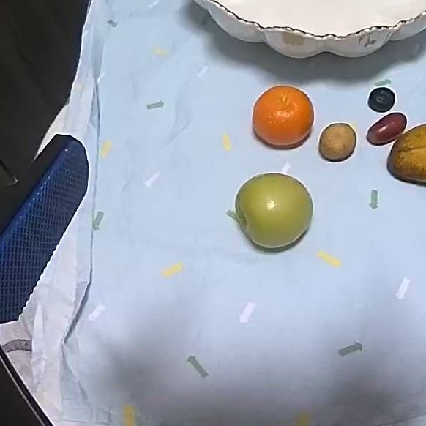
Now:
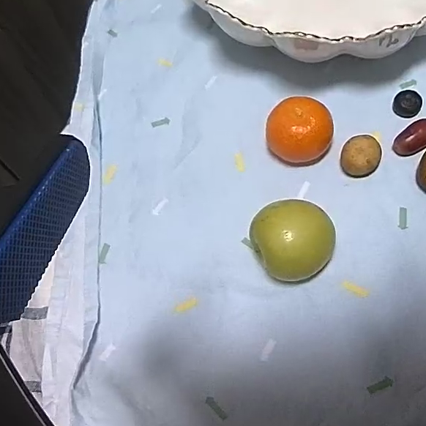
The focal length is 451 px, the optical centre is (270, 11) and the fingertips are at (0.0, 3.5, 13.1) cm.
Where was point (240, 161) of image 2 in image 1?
[227, 141]
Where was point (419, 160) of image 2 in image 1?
[391, 149]
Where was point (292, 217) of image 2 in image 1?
[275, 189]
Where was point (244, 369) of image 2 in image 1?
[225, 329]
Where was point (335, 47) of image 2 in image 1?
[319, 44]
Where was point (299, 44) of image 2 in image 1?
[286, 38]
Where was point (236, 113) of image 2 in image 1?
[225, 99]
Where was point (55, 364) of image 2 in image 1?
[46, 321]
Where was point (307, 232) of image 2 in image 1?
[288, 202]
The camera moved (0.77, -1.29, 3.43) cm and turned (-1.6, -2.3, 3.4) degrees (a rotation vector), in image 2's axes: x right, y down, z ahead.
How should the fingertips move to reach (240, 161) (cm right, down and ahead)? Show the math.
In image 1: (227, 141)
Lens distortion: small
Corrected for the turn = (227, 141) rotated by (1.6, 2.3, -3.4) degrees = (253, 129)
Disparity in y = 129 − 161 = -32 px
Pixels from centre = 129 − 11 = 118 px
Depth = (focal length × move down − pixels from centre × move ahead) / disparity = (451 × (-1.29) − 118 × 3.43) / (-32) = (-581.79 − 404.74) / (-32) = -986.53 / (-32) = 30.8 cm
Right of the camera ≈ -2.1 cm
Down from the camera ≈ 10.7 cm
From the fingertips = (right, down, depth) − fingertips = (-2.1, 10.7, 30.8) − (0.0, 3.5, 13.1) = (-2.1, 7.2, 17.7) cm
If I closed now, would that point be between the fingertips? no
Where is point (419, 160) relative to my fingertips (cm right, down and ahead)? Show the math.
In image 1: (391, 149)
Lens distortion: too large to triangulate
Depth ≈ 26.8 cm
Right of the camera ≈ 9.6 cm
Down from the camera ≈ 9.6 cm
From the fingertips = (right, down, depth) − fingertips = (9.6, 9.6, 26.8) − (0.0, 3.5, 13.1) = (9.6, 6.1, 13.7) cm
If I closed now, would that point be between the fingertips? no
